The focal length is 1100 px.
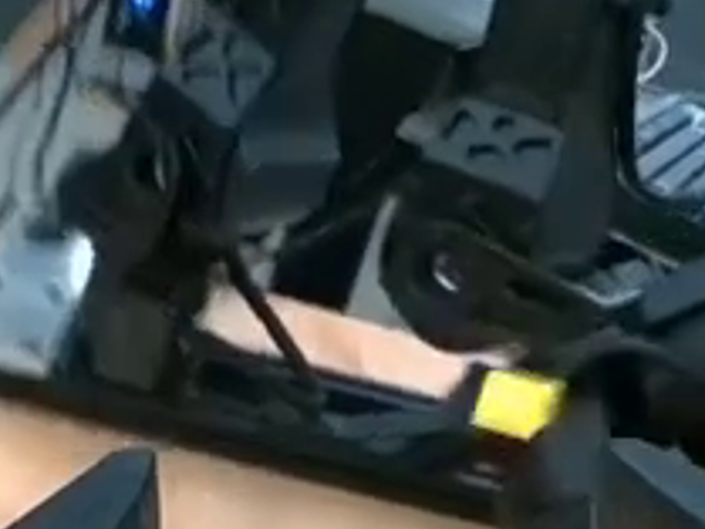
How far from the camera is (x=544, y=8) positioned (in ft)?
1.110

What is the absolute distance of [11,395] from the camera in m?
0.464

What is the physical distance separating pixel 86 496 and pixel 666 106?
1040 millimetres

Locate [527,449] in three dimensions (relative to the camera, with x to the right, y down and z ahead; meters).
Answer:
(0.053, 0.057, 0.339)

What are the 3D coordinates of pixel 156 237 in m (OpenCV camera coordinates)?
(-0.081, -0.011, 0.442)

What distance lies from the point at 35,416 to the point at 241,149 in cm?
15.2

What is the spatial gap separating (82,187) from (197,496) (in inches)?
5.46

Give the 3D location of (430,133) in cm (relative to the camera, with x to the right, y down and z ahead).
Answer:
(2.4, -4.2, 35.6)

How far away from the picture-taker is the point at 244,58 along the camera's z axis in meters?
0.418

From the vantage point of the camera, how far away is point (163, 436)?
0.475m

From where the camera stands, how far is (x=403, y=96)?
0.852 m

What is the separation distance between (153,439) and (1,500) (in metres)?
0.082

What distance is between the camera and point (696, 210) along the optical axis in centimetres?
74.7

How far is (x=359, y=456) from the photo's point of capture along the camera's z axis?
48.9cm

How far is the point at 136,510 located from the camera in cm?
8.9

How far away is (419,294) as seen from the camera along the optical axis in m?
0.353
